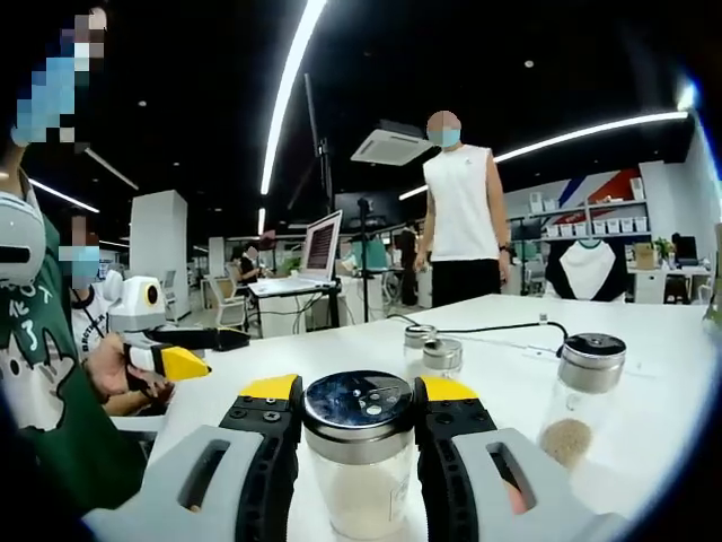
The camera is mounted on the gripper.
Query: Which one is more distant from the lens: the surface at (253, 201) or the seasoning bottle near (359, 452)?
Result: surface at (253, 201)
